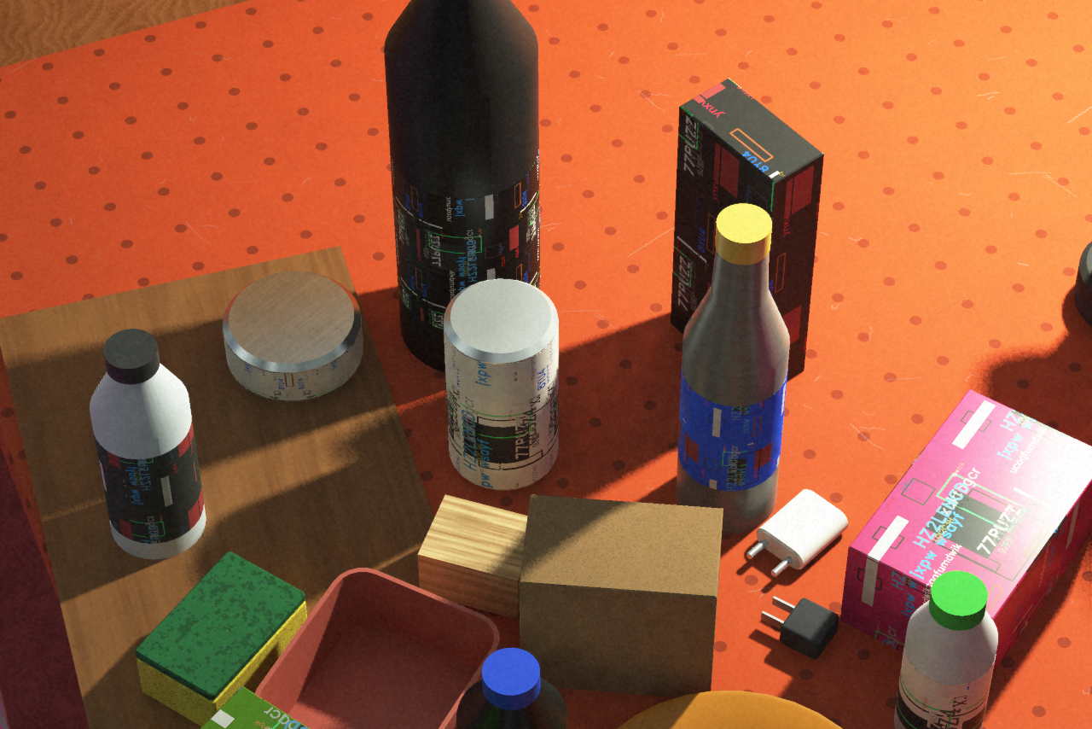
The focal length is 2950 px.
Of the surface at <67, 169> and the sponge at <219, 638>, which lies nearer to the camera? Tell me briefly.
The sponge at <219, 638> is nearer the lens.
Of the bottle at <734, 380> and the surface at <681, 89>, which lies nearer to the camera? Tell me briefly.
The bottle at <734, 380> is nearer the lens.
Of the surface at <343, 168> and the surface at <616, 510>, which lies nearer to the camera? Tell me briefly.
The surface at <616, 510> is nearer the lens.
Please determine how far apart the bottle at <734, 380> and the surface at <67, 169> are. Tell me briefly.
They're about 1.8 ft apart.
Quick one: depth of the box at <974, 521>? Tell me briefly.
I'd estimate 5.4 ft.
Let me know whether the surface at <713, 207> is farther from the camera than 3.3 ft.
Yes.
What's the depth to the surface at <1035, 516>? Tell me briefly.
Estimated at 5.4 ft.
